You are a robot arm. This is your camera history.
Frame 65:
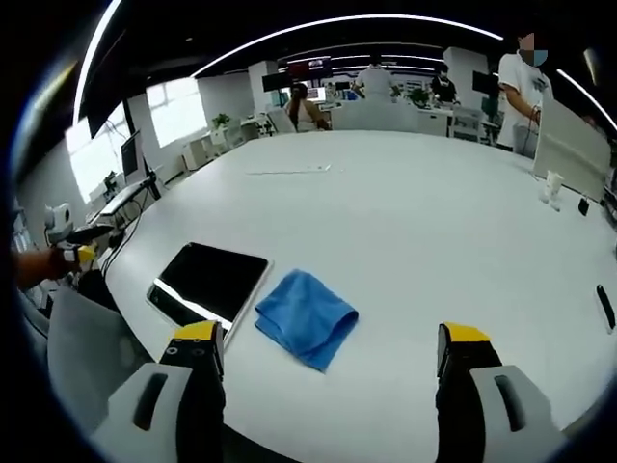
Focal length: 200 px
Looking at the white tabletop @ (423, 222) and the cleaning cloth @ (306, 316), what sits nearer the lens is the cleaning cloth.
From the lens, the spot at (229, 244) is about 35.0 cm away.
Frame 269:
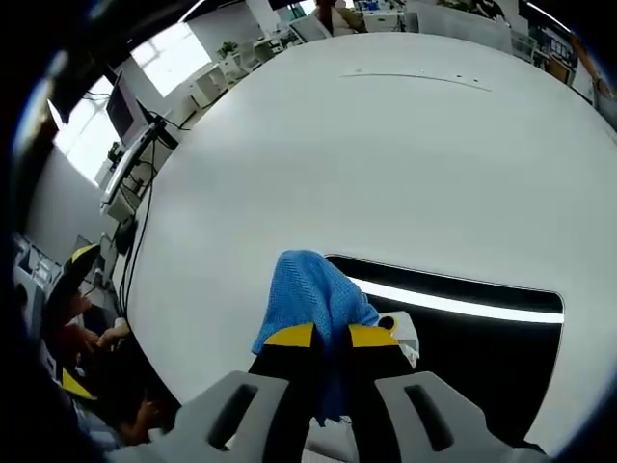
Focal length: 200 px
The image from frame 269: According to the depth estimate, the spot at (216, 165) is 28.7 cm from the camera.
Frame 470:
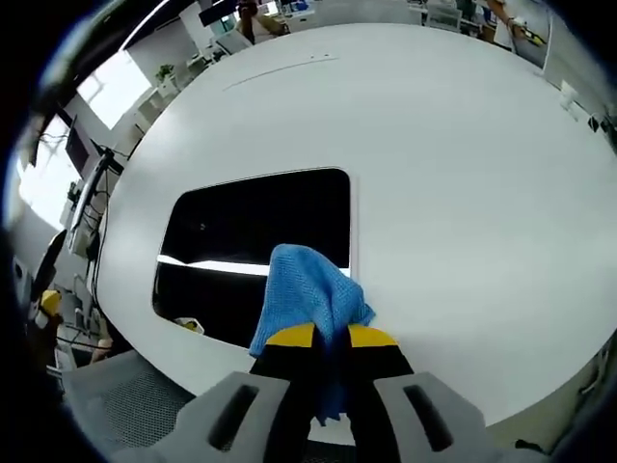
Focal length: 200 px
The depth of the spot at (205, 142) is 26.9 cm.
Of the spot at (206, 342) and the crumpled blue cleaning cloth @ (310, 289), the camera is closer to the crumpled blue cleaning cloth @ (310, 289).
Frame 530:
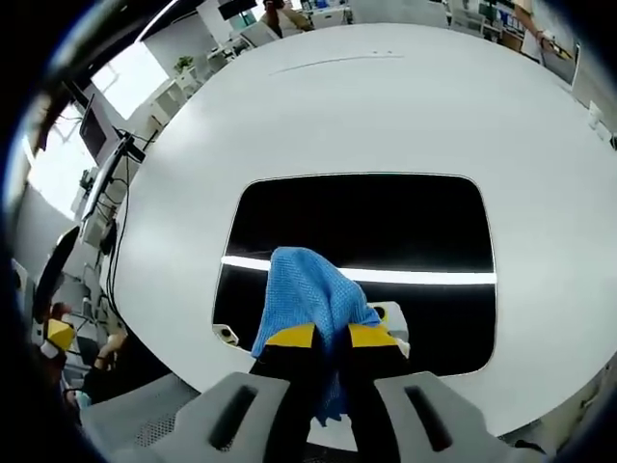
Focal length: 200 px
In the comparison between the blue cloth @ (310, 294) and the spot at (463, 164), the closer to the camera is the blue cloth @ (310, 294).
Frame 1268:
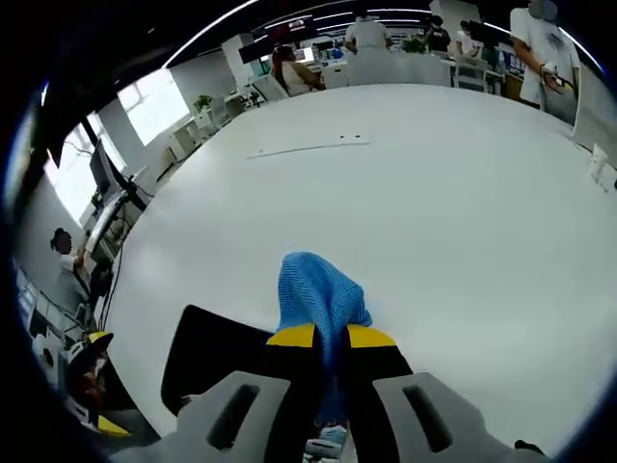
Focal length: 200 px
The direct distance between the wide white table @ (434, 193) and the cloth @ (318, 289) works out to 22.0 cm.
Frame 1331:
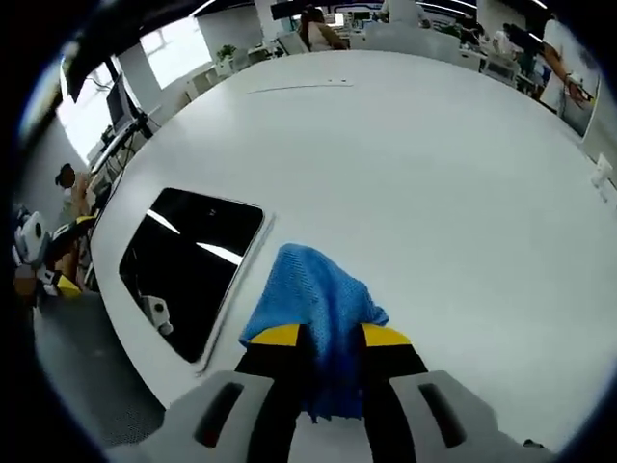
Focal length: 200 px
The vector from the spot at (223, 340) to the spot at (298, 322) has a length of 7.3 cm.
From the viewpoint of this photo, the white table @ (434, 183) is 17.7 cm away.
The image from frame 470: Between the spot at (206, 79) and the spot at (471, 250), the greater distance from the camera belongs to the spot at (206, 79).
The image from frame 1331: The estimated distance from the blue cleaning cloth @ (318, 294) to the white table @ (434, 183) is 15.9 cm.
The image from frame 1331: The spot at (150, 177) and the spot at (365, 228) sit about 41.3 cm from each other.
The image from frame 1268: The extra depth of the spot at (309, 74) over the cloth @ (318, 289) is 143.0 cm.
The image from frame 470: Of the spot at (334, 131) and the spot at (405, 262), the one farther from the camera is the spot at (334, 131).
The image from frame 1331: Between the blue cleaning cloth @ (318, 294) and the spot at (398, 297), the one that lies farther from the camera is the spot at (398, 297).
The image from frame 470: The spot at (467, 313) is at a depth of 11.3 cm.
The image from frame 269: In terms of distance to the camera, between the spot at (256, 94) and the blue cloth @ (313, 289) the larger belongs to the spot at (256, 94).
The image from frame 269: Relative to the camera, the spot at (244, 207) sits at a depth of 22.0 cm.
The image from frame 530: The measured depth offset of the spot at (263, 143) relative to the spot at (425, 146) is 6.2 cm.
